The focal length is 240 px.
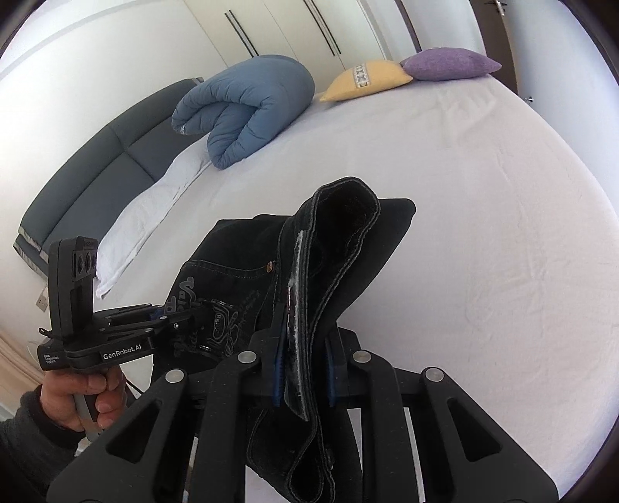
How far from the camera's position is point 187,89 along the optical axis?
1494 mm

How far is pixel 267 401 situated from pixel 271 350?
2.3 cm

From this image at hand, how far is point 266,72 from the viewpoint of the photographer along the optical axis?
85.9 centimetres

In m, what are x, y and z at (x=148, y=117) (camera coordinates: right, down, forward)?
(-1.170, -0.989, 1.264)

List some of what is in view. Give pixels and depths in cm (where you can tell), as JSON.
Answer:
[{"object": "purple pillow", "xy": [451, 64]}, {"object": "waistband", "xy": [341, 248]}, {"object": "grey headboard", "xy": [93, 166]}, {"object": "yellow pillow", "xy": [366, 79], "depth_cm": 82.5}, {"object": "blue duvet", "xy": [248, 105], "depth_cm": 87.5}]

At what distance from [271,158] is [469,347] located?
79.9cm

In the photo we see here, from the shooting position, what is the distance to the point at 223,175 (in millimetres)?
921

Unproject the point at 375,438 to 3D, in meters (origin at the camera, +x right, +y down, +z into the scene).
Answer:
(0.017, 0.048, 0.046)

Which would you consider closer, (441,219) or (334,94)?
(441,219)

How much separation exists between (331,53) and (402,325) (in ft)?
7.422

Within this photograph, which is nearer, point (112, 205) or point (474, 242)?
point (474, 242)

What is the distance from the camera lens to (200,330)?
229 millimetres

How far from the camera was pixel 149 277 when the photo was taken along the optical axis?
629mm

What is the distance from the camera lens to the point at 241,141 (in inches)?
36.90

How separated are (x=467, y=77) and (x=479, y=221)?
2.762ft

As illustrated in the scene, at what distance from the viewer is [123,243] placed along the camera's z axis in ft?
2.897

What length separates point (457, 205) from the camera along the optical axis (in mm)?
312

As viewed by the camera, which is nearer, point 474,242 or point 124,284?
point 474,242
